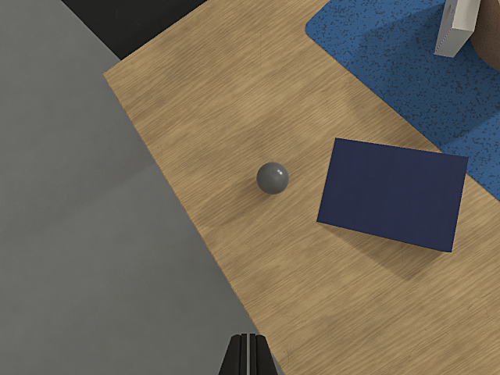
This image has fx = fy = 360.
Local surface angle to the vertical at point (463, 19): 90°
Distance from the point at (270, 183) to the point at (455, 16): 10.7 inches
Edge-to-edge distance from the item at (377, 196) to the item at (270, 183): 1.8 inches
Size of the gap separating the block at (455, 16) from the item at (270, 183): 9.2 inches
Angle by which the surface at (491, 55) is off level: 85°
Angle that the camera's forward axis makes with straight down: 12°
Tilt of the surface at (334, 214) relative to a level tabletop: 9°
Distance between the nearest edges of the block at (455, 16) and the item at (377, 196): 5.1 inches
